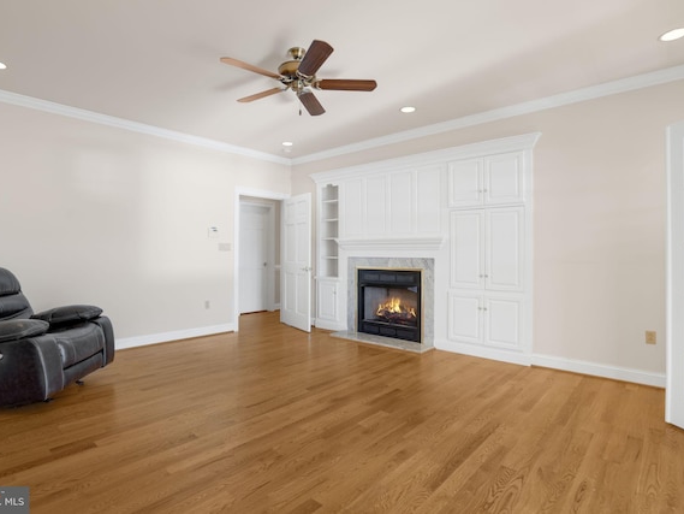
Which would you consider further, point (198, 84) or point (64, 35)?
point (198, 84)

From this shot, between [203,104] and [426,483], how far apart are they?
13.2ft

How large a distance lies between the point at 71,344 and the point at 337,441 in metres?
2.24

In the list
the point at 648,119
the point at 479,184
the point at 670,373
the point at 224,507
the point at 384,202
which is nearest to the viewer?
the point at 224,507

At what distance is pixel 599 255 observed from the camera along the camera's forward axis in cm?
368

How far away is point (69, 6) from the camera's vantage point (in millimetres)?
2389

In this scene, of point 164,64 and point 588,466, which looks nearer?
point 588,466

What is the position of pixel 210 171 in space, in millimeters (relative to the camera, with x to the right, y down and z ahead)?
(-1943, -1261, 5414)

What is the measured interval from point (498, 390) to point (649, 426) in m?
1.00

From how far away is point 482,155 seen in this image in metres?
4.30

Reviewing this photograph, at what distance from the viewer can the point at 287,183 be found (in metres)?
6.53

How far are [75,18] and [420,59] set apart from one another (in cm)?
258

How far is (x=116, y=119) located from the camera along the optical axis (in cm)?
442

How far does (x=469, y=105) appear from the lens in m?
4.13

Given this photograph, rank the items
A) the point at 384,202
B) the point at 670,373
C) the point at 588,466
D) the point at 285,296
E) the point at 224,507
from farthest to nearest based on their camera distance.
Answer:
1. the point at 285,296
2. the point at 384,202
3. the point at 670,373
4. the point at 588,466
5. the point at 224,507

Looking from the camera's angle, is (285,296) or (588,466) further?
(285,296)

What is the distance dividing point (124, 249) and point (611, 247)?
17.6 feet

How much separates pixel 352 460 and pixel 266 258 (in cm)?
641

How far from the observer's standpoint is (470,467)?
206cm

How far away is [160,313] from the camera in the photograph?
485 cm

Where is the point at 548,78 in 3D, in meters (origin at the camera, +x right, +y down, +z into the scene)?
(1.92, -1.66, 3.51)

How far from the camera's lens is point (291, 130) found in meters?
4.91

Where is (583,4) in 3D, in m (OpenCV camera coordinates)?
(1.57, -1.64, 2.46)
